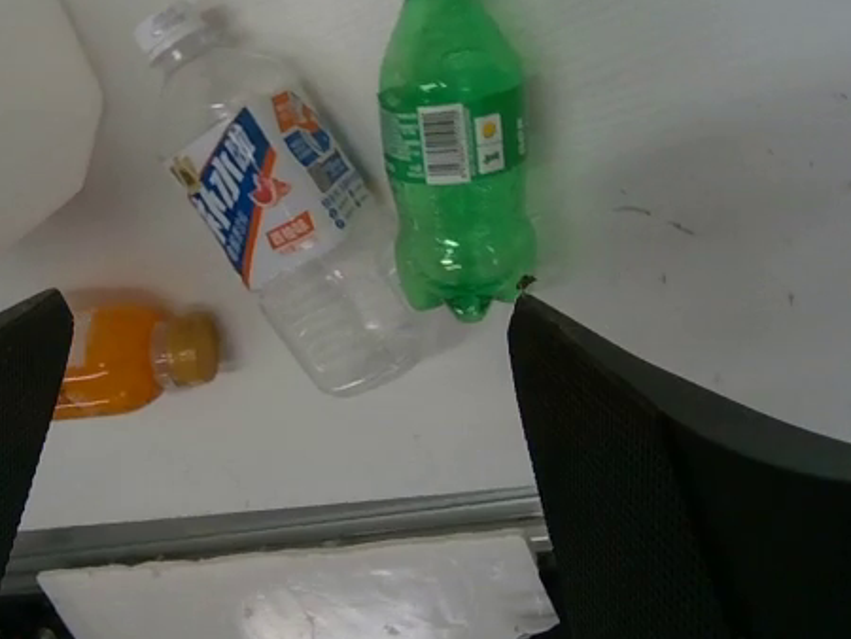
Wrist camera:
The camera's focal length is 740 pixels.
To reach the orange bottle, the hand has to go left.
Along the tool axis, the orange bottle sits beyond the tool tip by 11.6 centimeters.
